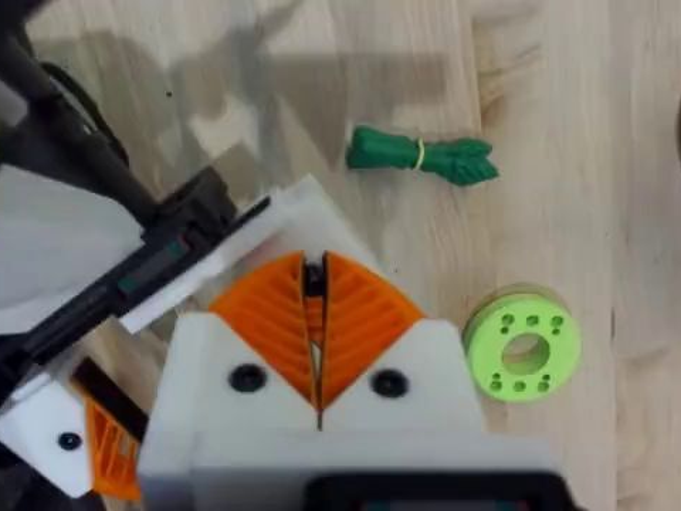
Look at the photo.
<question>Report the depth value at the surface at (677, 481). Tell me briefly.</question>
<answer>Its depth is about 0.496 metres.</answer>
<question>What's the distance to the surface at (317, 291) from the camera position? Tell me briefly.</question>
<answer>Approximately 0.182 metres.</answer>
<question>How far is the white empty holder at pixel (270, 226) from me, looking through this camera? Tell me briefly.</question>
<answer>It's about 0.182 metres away.</answer>
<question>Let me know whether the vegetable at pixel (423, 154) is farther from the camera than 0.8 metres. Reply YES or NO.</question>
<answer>NO</answer>
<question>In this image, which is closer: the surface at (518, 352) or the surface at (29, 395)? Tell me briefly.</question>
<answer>The surface at (29, 395) is closer to the camera.</answer>
